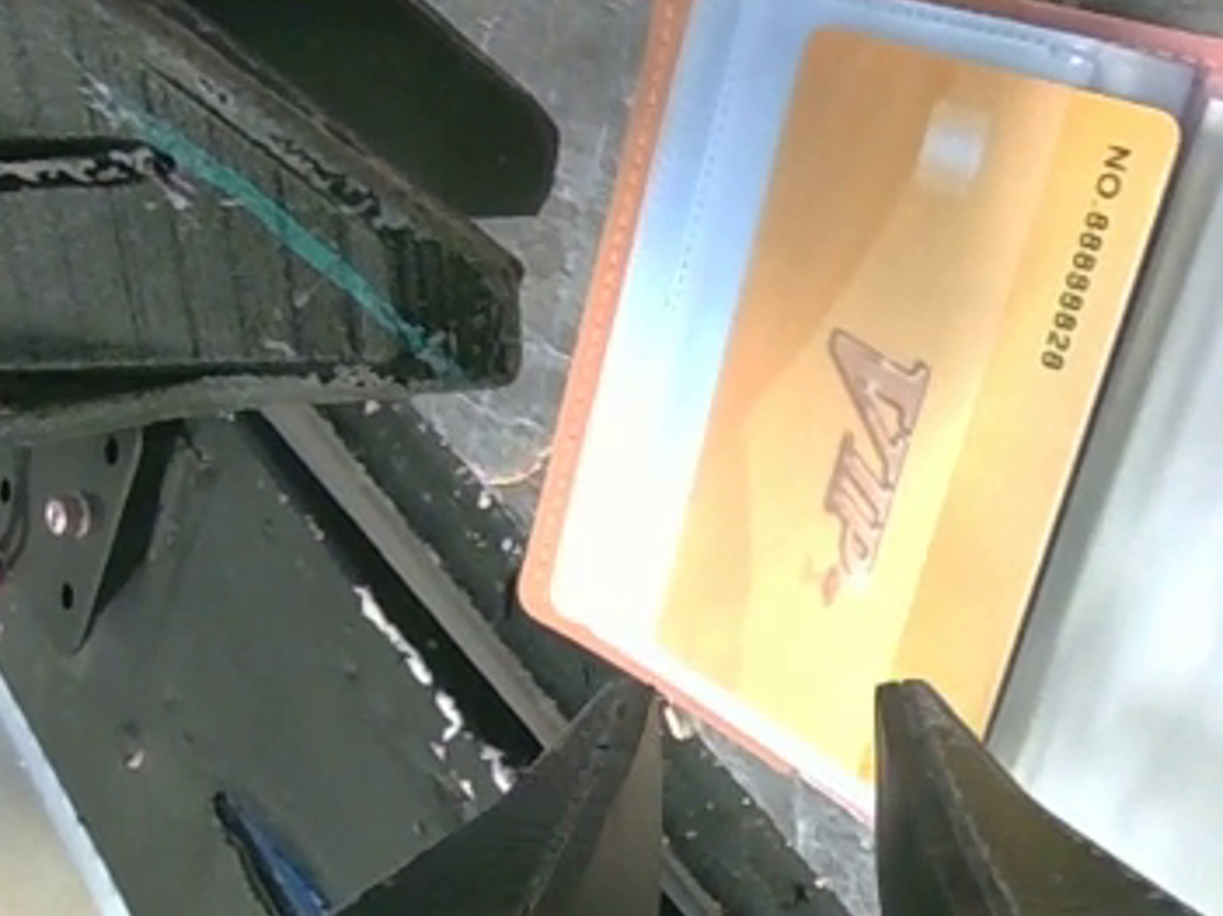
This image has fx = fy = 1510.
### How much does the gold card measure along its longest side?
About 8.6 centimetres.

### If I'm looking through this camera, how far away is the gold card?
About 17.3 centimetres from the camera.

